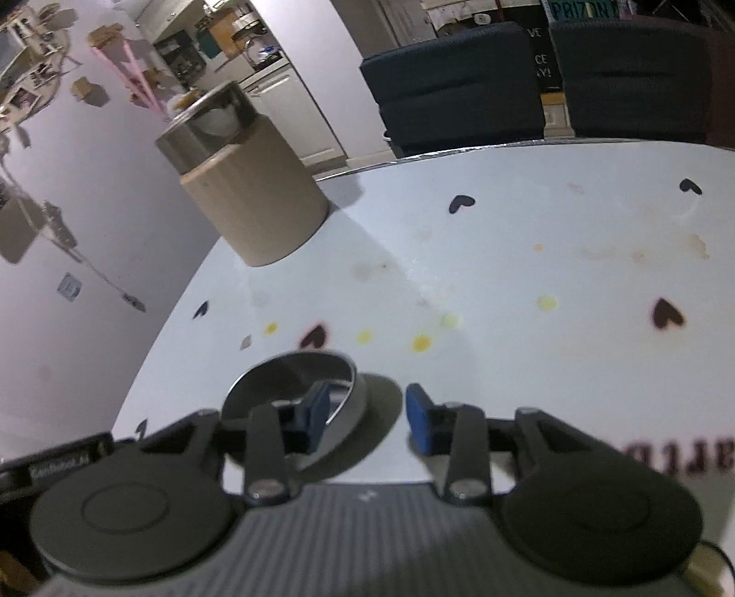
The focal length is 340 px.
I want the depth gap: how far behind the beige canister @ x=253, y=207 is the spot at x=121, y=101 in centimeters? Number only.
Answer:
25.3
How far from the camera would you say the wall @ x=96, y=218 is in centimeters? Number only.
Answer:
66.1
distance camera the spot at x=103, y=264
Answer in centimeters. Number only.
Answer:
69.5
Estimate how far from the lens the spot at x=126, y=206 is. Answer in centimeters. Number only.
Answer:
73.6
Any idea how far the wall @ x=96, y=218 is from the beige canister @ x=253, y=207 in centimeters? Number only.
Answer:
64.5
